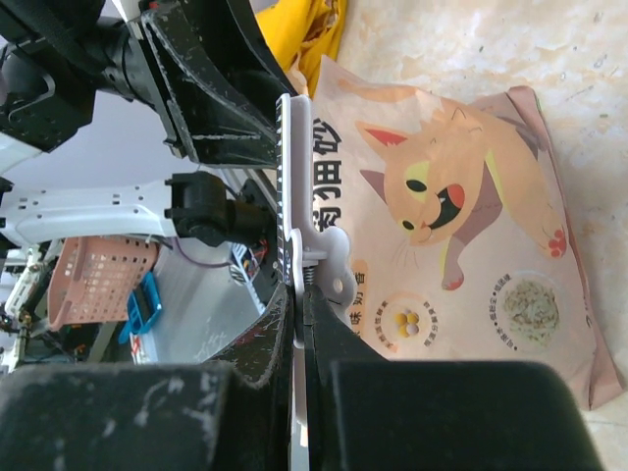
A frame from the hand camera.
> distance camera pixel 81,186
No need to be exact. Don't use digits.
Seventy-four centimetres
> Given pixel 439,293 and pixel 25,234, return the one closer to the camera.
Pixel 439,293
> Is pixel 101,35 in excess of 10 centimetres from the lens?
Yes
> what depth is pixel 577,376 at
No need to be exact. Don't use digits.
Twenty-four centimetres
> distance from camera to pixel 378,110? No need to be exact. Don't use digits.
Twenty-six centimetres
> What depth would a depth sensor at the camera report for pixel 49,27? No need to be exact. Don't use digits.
Twenty-four centimetres
